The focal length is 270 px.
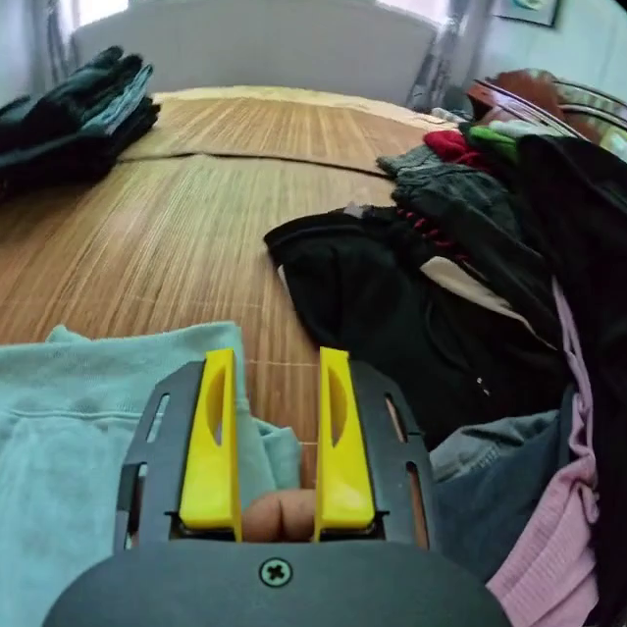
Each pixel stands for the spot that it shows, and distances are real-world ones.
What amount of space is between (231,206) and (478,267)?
0.906ft

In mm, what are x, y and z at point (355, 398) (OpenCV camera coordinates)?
(15, 28, 88)

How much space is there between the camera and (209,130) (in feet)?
1.573

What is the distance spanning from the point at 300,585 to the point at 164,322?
0.689 ft

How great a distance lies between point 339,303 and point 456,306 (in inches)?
4.88

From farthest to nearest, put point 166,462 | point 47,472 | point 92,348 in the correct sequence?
1. point 92,348
2. point 47,472
3. point 166,462

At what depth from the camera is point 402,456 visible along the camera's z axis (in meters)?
0.069

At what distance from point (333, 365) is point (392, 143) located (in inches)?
25.88

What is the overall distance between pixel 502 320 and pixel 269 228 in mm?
254

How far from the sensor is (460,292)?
25.0cm

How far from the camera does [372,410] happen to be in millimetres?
83

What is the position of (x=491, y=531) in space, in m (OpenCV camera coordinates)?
(0.118, 0.126, 0.115)

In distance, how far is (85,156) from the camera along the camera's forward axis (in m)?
0.303

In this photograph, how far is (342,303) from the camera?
0.215 m

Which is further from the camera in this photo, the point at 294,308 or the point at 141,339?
the point at 294,308

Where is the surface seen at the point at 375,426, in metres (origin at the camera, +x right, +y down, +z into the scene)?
(0.020, 0.034, 0.078)

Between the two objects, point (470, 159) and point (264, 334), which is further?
point (470, 159)

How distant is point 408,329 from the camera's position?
219mm

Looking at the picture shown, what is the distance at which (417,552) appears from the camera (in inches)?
1.57

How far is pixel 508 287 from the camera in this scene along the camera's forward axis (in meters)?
0.230

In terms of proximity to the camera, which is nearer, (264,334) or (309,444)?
(309,444)

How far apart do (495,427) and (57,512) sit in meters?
0.308

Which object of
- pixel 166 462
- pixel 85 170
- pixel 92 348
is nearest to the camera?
pixel 166 462
